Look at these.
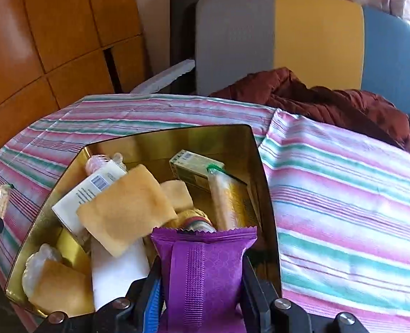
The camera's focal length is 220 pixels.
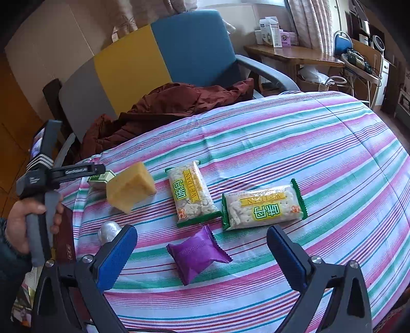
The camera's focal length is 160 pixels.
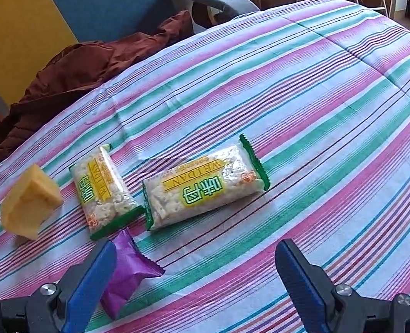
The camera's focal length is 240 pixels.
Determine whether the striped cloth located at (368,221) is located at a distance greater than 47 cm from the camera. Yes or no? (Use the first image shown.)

no

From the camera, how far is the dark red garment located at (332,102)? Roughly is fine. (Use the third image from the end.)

The dark red garment located at (332,102) sits about 49 cm away.

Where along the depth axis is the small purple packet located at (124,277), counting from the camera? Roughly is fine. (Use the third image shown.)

That's 16 cm.

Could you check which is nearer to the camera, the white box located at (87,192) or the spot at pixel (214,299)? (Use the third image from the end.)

Looks like the spot at pixel (214,299).

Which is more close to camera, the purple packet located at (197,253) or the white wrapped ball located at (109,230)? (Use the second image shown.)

The purple packet is nearer the lens.

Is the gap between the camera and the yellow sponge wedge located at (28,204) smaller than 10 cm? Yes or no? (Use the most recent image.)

no

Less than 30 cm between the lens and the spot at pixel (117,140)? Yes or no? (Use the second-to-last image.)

no

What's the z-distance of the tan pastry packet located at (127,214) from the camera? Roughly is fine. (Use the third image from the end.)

Maybe 17 cm.

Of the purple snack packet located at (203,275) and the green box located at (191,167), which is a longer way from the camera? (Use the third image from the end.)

The green box lies farther out.

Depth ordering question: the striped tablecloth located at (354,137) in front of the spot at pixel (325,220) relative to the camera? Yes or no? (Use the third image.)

no

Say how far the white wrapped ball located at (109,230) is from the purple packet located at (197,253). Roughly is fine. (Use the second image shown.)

Somewhere around 14 cm.

